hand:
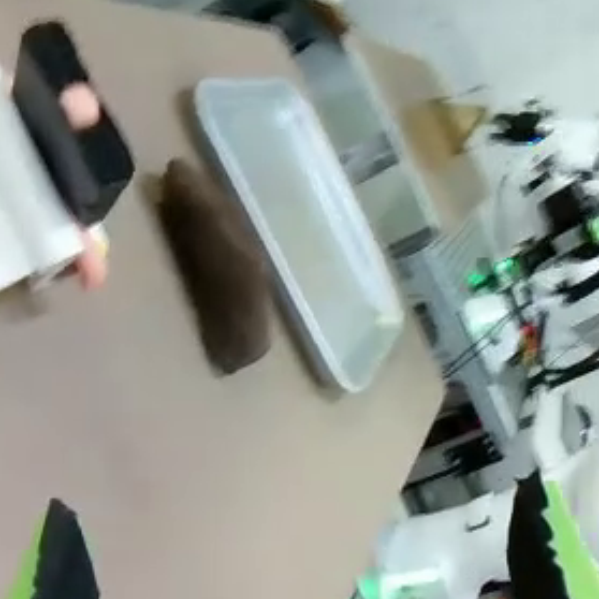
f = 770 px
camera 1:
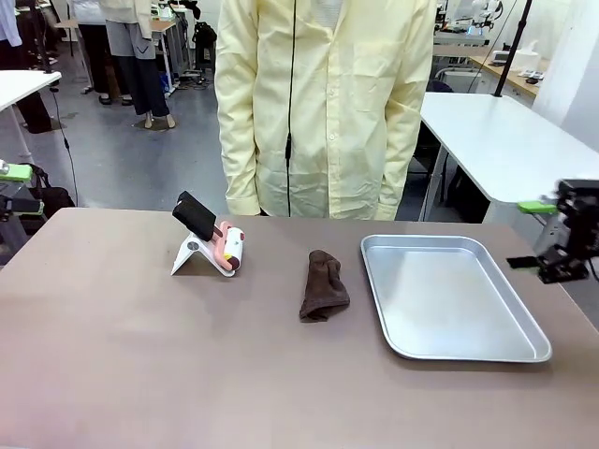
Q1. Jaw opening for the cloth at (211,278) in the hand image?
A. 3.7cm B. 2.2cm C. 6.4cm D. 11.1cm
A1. C. 6.4cm

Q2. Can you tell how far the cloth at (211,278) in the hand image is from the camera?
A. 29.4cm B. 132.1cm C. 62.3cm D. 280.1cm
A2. C. 62.3cm

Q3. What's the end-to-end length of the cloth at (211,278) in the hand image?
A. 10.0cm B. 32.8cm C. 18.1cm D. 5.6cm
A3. C. 18.1cm

